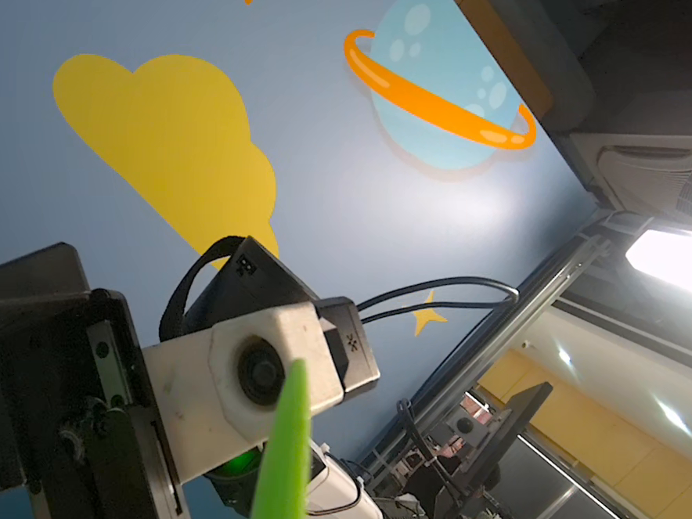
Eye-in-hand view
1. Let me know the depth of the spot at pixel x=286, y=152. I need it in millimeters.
Roughly 716 millimeters from the viewpoint.
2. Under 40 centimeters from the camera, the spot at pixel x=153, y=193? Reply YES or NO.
NO
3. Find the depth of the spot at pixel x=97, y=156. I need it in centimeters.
Somewhere near 61.9 centimeters.
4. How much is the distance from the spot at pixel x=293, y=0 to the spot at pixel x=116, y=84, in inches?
9.4 inches or so.
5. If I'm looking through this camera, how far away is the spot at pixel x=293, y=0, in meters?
I'd estimate 0.675 meters.
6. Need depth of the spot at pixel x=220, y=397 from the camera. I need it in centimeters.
Roughly 17.1 centimeters.
